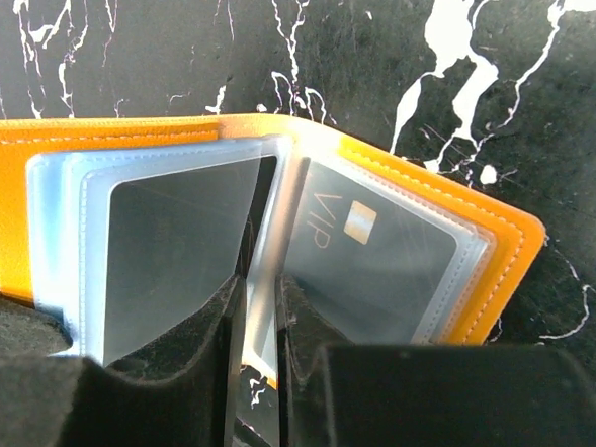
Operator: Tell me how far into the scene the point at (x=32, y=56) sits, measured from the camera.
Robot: 21.4 cm
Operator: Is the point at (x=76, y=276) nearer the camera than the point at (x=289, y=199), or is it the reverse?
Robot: the point at (x=76, y=276)
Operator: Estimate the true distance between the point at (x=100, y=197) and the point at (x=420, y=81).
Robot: 8.3 cm
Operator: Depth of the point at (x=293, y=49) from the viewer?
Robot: 13.1 cm
